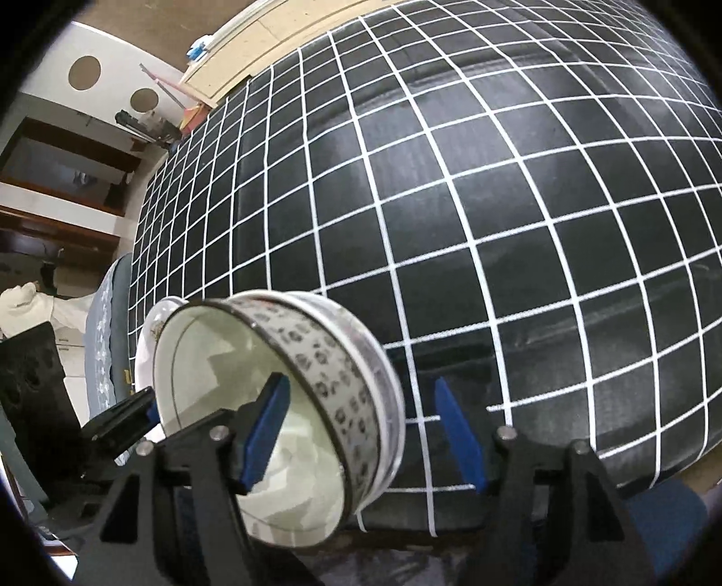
Farther one, the spot at pixel (x=380, y=129) or the spot at pixel (x=411, y=377)? Answer in a sentence.
Of the pair the spot at pixel (x=380, y=129) and the spot at pixel (x=411, y=377), the one farther out is the spot at pixel (x=380, y=129).

For this image, determine the depth of the spot at pixel (x=359, y=236). Answer in a sentence.
Looking through the camera, the spot at pixel (x=359, y=236) is about 199 mm away.

Checking: how far is the spot at pixel (x=380, y=129) from the spot at pixel (x=330, y=279)? Answer in a sentence.
The distance of the spot at pixel (x=380, y=129) from the spot at pixel (x=330, y=279) is about 141 mm.

Straight-line distance, the spot at pixel (x=547, y=438) to the spot at pixel (x=411, y=377)? Answer in a sentence.
The spot at pixel (x=547, y=438) and the spot at pixel (x=411, y=377) sit about 98 mm from each other.

